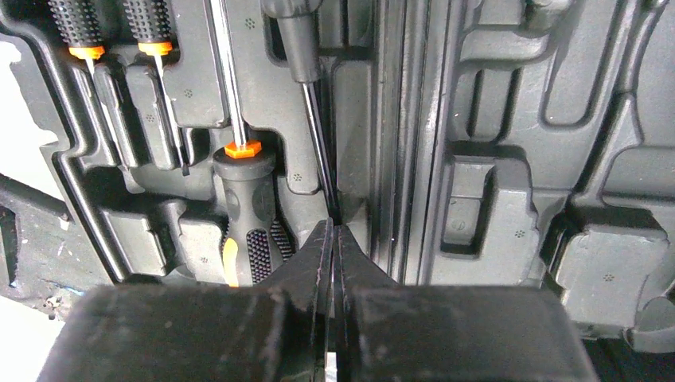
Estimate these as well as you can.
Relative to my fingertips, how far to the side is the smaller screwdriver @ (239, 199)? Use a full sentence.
The arm's lateral step to align the jaws with the smaller screwdriver @ (239, 199) is 3.8 centimeters to the left.
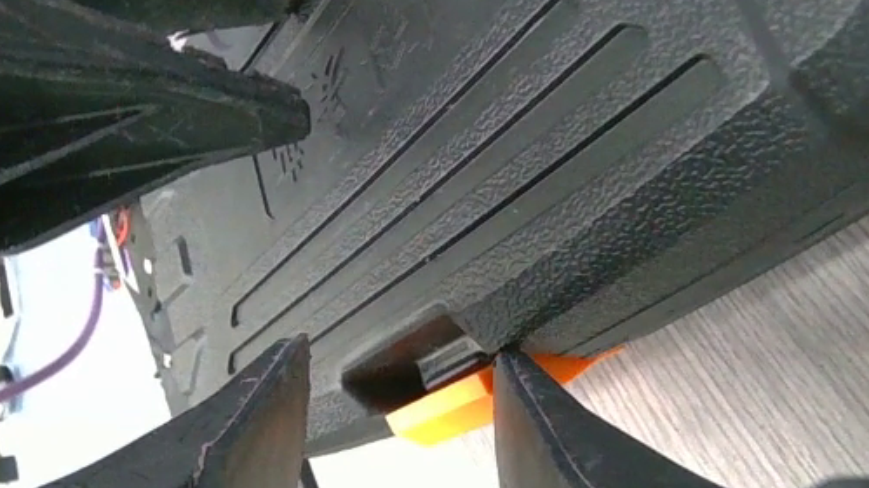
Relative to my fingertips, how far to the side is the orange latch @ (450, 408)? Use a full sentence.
The arm's lateral step to align the jaws with the orange latch @ (450, 408) is 1.1 centimeters to the right.
